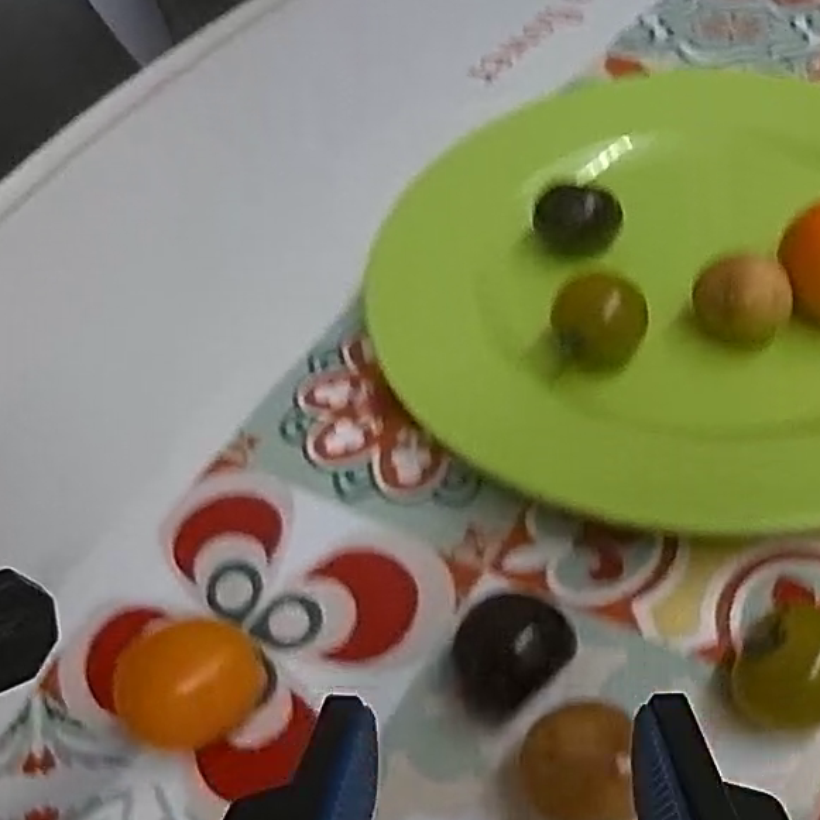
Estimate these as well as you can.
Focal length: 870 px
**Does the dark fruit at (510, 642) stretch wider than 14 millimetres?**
Yes.

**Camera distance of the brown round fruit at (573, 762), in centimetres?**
16.2 centimetres.

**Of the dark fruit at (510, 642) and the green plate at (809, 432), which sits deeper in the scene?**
The green plate.

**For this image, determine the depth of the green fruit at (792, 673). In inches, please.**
6.6 inches.

